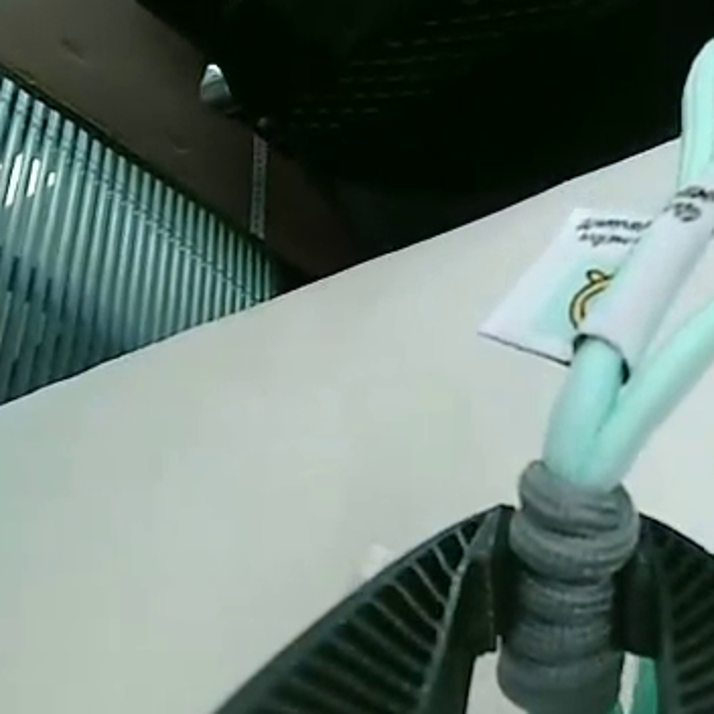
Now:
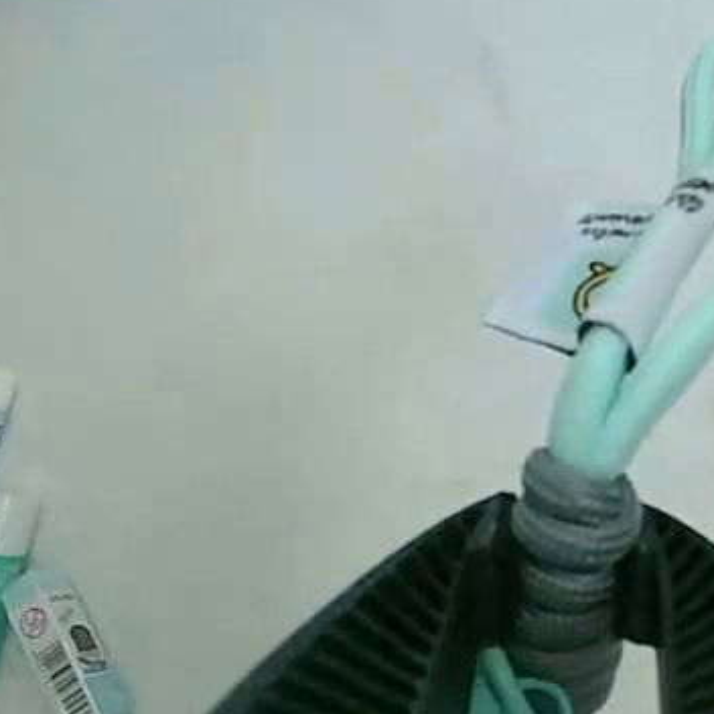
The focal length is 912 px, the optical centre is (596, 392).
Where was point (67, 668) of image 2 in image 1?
out of view
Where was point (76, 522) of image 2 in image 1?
hidden
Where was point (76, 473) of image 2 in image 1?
hidden
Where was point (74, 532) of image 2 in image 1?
hidden
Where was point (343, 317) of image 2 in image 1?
[671, 519]
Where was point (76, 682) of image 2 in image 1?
out of view
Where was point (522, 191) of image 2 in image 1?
out of view
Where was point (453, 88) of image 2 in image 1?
out of view
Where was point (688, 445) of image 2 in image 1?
out of view
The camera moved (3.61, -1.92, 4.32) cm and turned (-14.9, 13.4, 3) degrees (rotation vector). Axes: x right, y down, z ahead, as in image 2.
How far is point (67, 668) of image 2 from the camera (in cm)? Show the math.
In image 1: out of view, so can't triangulate
Depth: about 34.2 cm
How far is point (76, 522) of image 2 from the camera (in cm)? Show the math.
In image 1: hidden, so can't triangulate
Depth: about 35.5 cm
